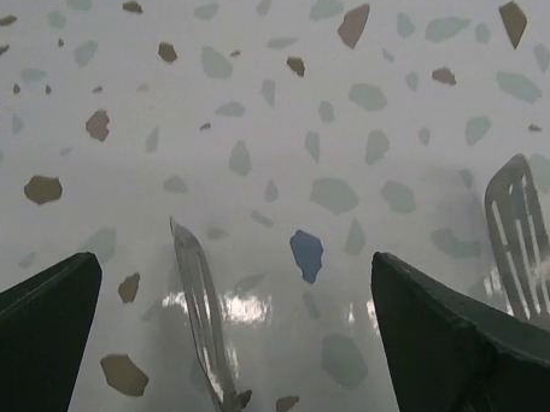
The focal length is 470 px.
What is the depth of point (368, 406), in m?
0.17
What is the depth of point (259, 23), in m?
0.23
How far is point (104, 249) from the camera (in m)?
0.20
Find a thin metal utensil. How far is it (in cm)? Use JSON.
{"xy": [513, 210], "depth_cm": 18.5}
